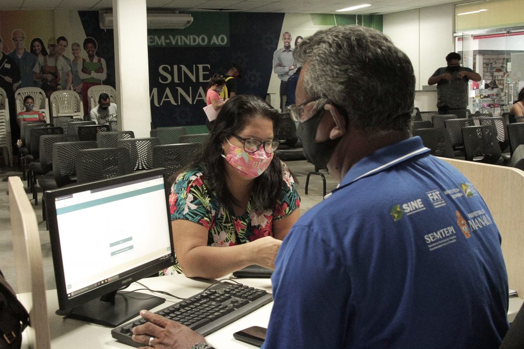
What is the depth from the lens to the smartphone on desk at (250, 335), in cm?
150.7
